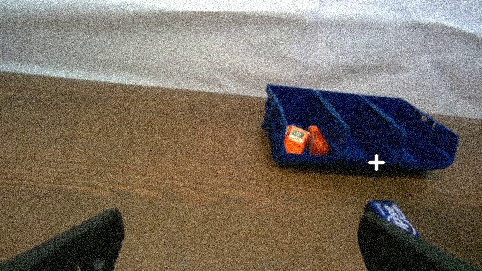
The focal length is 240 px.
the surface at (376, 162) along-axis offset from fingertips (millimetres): 271
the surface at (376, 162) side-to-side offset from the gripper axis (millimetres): 207 right
